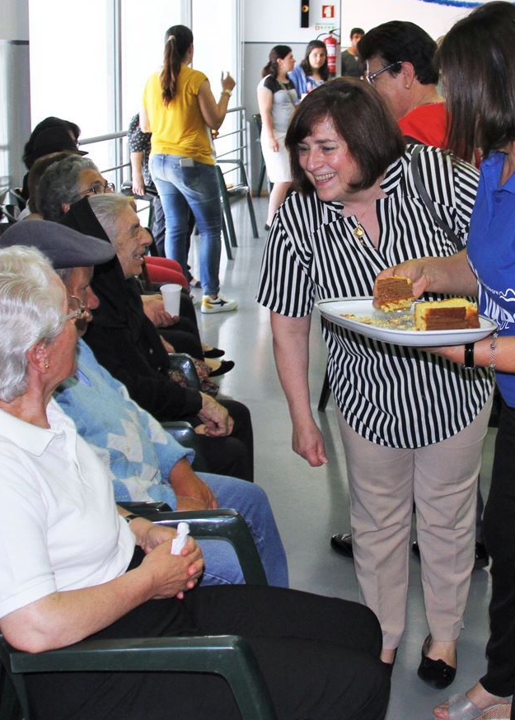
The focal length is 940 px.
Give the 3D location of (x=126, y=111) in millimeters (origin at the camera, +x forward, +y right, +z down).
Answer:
(8284, -1154, -2187)

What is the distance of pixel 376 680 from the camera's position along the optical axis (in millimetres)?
1602

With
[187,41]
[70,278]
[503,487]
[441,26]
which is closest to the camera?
[503,487]

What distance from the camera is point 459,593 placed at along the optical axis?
7.80ft

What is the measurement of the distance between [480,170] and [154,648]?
1040 millimetres

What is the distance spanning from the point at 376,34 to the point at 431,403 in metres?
1.50

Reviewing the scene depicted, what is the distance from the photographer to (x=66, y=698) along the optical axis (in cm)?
152

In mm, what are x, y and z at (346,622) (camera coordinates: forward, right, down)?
(1820, 174, 513)

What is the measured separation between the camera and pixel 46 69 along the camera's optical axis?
20.5 ft

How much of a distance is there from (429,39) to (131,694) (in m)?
2.44

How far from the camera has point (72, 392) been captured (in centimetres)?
217

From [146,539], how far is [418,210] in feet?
3.10

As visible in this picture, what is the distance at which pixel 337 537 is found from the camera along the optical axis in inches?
122

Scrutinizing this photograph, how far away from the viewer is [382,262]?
7.01 feet

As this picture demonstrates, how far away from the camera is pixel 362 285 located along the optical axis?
2164 mm

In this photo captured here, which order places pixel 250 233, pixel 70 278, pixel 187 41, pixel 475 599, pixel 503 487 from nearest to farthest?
1. pixel 503 487
2. pixel 70 278
3. pixel 475 599
4. pixel 187 41
5. pixel 250 233

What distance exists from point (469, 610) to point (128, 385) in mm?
1197

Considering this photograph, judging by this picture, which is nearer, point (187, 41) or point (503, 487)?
point (503, 487)

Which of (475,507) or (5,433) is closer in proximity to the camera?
(5,433)

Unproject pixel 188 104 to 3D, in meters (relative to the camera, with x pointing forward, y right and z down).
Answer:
(5.91, -0.43, -1.61)

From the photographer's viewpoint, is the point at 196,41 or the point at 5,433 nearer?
the point at 5,433

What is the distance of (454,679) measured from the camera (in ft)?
7.87

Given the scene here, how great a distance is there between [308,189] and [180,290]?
1923mm
